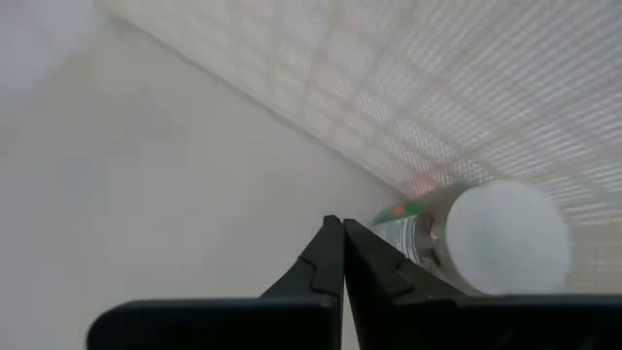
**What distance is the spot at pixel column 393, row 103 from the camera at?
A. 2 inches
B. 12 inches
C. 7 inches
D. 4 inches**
C

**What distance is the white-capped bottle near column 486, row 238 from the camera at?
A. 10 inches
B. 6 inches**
B

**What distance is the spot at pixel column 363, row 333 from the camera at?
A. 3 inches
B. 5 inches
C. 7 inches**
A

